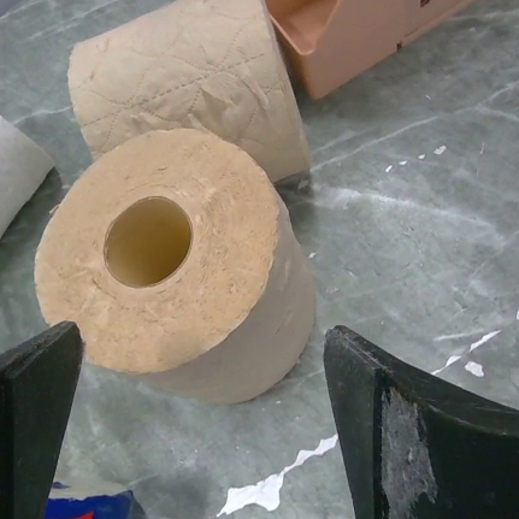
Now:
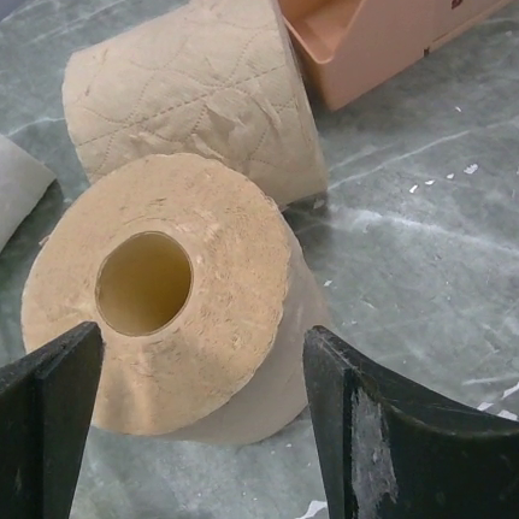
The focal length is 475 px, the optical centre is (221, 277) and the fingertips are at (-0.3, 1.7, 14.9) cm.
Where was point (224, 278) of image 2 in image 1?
[221, 234]
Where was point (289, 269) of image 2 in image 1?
[278, 224]
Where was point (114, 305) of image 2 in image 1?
[121, 262]
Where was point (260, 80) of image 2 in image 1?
[250, 64]
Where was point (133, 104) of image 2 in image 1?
[134, 87]
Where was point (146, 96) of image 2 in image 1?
[146, 80]
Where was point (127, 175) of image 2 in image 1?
[130, 149]
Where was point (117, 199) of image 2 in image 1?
[122, 170]
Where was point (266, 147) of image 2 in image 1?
[255, 126]
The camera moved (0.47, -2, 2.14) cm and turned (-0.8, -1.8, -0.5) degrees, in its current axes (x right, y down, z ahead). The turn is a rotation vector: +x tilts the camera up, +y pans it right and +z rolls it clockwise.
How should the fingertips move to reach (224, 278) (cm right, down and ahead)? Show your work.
Match in image 1: (221, 234)
Lens distortion: small
Corrected for the turn = (221, 234) rotated by (0.8, 1.8, 0.5) degrees = (236, 227)
Parallax in y = 227 - 278 = -51 px
Pixels from centre = 227 - 277 = -50 px
Depth = (focal length · move down - pixels from centre · move ahead) / parallax = (475 · (-2) - (-50) · 2.14) / (-51) = (-950 - (-107)) / (-51) = -843 / (-51) = 16.5 cm
Right of the camera = (x - centre x) · depth / focal length = (224 - 221) · 16.5 / 475 = 0.1 cm
Down from the camera = (y - centre y) · depth / focal length = (278 - 277) · 16.5 / 475 = 0.0 cm
Offset = (right, down, depth) - fingertips = (0.1, 0.0, 16.5) - (-0.3, 1.7, 14.9) = (0.4, -1.7, 1.6) cm
Between the fingers? no
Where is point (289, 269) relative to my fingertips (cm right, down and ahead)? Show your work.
Match in image 1: (278, 224)
Lens distortion: small
Corrected for the turn = (278, 224) rotated by (0.8, 1.8, 0.5) degrees = (294, 218)
Parallax in y = 218 - 269 = -51 px
Pixels from centre = 218 - 277 = -59 px
Depth = (focal length · move down - pixels from centre · move ahead) / parallax = (475 · (-2) - (-59) · 2.14) / (-51) = (-950 - (-126.26)) / (-51) = -823.74 / (-51) = 16.2 cm
Right of the camera = (x - centre x) · depth / focal length = (289 - 221) · 16.2 / 475 = 2.3 cm
Down from the camera = (y - centre y) · depth / focal length = (269 - 277) · 16.2 / 475 = -0.3 cm
Offset = (right, down, depth) - fingertips = (2.3, -0.3, 16.2) - (-0.3, 1.7, 14.9) = (2.6, -2.0, 1.3) cm
Between the fingers? no
